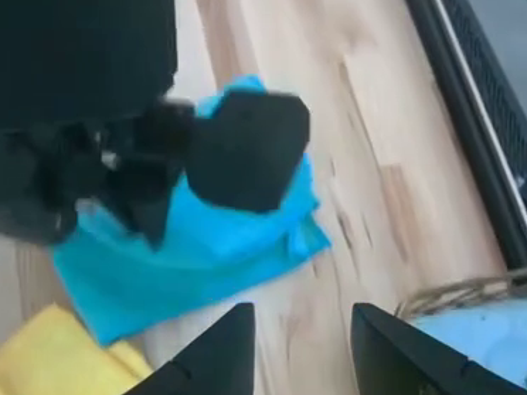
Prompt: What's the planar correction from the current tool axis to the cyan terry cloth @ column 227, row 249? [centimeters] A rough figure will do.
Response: 4 to the left / 7 down

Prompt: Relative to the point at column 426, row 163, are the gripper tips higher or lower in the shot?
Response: Lower.

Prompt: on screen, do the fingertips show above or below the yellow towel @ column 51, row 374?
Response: Above.

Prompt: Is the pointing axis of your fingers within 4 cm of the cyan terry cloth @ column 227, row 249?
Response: No.

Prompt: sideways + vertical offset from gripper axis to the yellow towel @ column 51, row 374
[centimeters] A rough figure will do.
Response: 15 to the left / 13 down

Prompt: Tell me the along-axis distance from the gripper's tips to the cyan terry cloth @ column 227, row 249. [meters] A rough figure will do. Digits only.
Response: 0.22

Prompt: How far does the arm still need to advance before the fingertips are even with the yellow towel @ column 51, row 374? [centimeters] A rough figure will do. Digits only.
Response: 15

